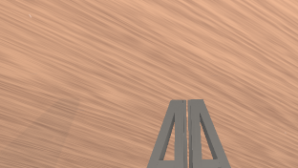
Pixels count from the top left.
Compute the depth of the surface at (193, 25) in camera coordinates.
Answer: Approximately 26.9 centimetres.
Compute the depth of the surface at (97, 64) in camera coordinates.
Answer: Approximately 30.5 centimetres.
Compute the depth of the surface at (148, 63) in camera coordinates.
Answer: Approximately 30.1 centimetres.
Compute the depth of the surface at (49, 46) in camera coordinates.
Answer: Approximately 29.3 centimetres.
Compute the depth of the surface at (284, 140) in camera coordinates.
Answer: Approximately 37.5 centimetres.
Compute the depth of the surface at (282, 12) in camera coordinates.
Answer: Approximately 25.5 centimetres.
